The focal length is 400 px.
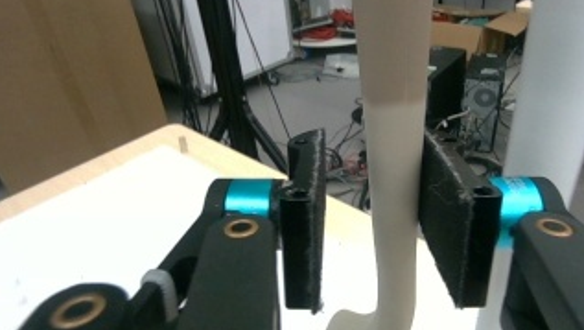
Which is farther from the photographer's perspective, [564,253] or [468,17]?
[468,17]

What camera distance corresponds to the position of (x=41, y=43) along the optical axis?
5.461ft

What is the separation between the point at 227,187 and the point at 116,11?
1.996 m

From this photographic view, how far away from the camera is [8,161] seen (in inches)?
68.73

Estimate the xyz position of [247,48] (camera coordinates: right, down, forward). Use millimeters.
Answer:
(-274, -731, 2526)

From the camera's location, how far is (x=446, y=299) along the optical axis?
14.73 inches

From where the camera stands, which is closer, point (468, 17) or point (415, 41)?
point (415, 41)

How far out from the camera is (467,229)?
2.85 inches

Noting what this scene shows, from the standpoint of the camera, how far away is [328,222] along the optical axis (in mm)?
490

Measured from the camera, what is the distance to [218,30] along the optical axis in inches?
56.76

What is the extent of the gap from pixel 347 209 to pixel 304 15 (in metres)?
2.906

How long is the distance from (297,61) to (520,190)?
299.6 cm

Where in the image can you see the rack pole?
[575,47]

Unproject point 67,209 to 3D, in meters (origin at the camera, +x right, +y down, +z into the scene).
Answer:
(-0.312, 0.061, 0.592)

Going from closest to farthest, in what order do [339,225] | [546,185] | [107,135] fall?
1. [546,185]
2. [339,225]
3. [107,135]

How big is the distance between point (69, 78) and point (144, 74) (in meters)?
0.328

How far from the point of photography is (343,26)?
292.4cm

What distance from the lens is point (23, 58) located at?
164.4cm
